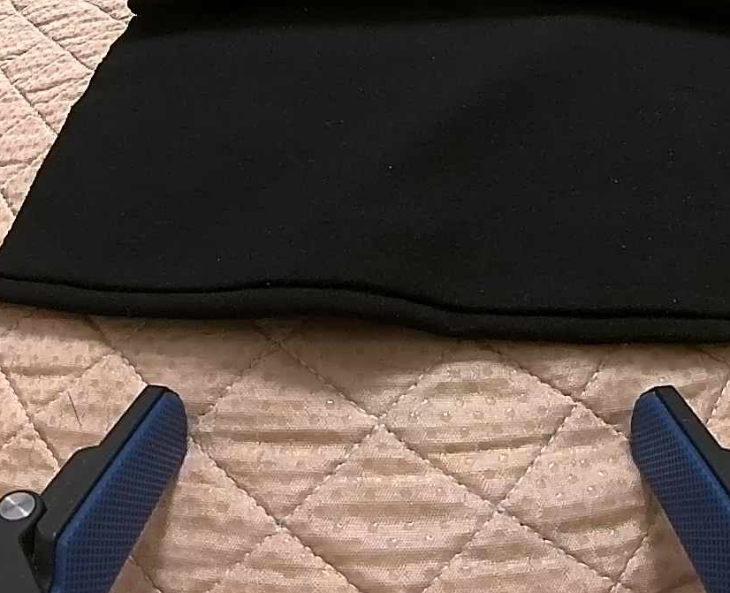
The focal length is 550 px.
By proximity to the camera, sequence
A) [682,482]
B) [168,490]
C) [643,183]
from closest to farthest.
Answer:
[682,482] → [168,490] → [643,183]

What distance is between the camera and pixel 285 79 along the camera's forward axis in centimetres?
17.4

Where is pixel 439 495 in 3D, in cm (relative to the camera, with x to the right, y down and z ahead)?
(1.5, 4.1, 10.6)

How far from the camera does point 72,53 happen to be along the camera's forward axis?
20.6 centimetres

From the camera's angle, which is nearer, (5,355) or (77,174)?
(5,355)

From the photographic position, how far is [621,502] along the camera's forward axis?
10.0cm

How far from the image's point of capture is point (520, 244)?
13.1cm

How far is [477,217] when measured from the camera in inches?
5.36

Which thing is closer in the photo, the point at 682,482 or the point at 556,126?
the point at 682,482

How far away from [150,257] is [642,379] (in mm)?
127

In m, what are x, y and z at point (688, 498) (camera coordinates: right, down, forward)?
(0.056, 0.038, 0.080)

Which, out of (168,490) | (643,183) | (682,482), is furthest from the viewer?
(643,183)

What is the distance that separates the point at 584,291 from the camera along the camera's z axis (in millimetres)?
124

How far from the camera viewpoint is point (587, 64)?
0.167 metres

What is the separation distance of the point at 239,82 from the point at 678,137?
150 mm

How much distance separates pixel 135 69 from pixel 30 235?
83mm

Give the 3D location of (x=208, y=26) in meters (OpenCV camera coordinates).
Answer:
(-0.067, -0.109, 0.197)

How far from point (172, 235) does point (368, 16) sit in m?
0.119

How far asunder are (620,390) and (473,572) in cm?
5.3

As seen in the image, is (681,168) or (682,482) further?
(681,168)

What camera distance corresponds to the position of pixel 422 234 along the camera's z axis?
0.134 m

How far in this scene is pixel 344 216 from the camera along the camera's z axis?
0.138 m
